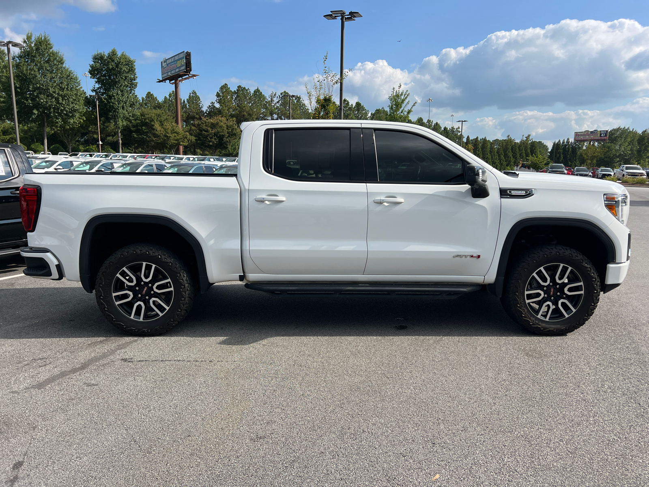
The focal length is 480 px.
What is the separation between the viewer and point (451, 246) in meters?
4.45

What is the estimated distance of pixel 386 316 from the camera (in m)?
5.29

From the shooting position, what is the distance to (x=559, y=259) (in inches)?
177

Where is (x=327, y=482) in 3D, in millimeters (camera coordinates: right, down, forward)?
(18, 1232, 2475)

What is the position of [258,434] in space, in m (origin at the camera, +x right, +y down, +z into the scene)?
(-0.40, 1.17, 2.93)

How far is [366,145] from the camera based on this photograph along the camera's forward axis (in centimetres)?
455

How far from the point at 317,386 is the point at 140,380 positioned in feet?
4.47

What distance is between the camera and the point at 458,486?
2.45m

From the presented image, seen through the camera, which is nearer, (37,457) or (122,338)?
(37,457)

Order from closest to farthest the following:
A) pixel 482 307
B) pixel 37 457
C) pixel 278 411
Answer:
pixel 37 457
pixel 278 411
pixel 482 307

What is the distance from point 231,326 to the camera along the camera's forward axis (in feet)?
16.2

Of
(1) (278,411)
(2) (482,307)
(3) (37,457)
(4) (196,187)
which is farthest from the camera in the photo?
(2) (482,307)

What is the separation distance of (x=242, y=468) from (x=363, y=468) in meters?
0.66

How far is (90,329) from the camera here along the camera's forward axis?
484cm

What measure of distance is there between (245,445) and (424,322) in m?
2.78

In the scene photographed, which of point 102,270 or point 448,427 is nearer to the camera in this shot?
point 448,427

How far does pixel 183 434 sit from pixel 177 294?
181cm

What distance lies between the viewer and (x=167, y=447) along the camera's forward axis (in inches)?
110

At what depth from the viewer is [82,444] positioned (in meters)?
2.81

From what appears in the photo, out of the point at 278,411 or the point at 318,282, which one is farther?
the point at 318,282

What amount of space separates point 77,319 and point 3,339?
721 mm

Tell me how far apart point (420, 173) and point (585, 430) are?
2.48 metres

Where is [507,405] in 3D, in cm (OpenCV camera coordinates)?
(126, 111, 329)
